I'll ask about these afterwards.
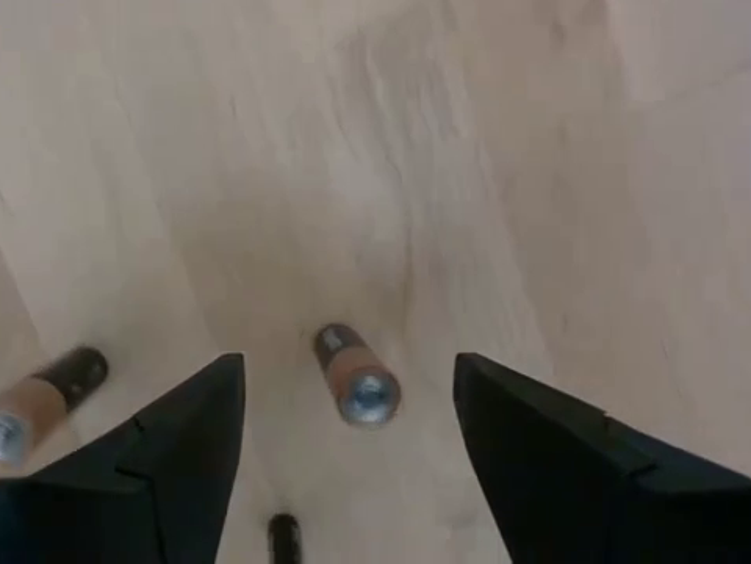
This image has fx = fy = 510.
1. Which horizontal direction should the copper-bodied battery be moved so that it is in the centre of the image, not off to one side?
Right
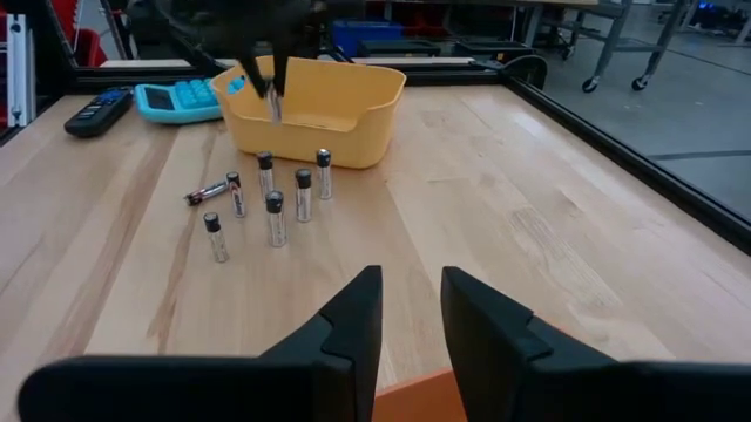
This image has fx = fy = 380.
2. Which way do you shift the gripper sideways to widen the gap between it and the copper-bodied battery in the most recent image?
Right
